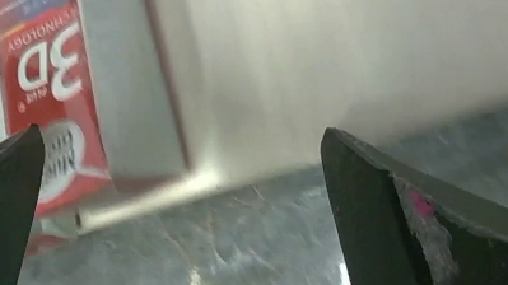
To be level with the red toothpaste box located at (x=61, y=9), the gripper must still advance 61 millimetres.
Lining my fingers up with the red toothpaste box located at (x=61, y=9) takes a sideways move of 46 millimetres left.
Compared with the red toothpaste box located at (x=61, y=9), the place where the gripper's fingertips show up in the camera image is lower.
